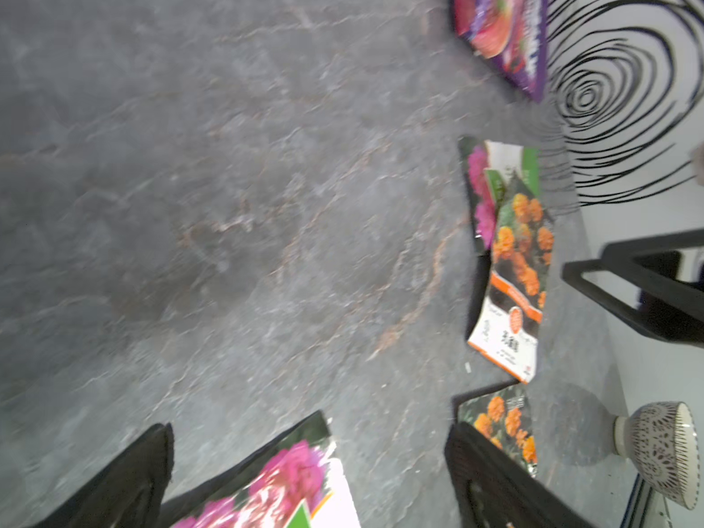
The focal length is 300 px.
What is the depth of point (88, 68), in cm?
13.2
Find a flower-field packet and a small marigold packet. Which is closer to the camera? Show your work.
Flower-field packet: pixel (286, 487), depth ≈ 15.5 cm
Small marigold packet: pixel (503, 336), depth ≈ 27.3 cm
Comparison: 15.5 < 27.3
Answer: flower-field packet
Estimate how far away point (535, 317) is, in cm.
30.6
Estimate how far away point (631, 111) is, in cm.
40.2
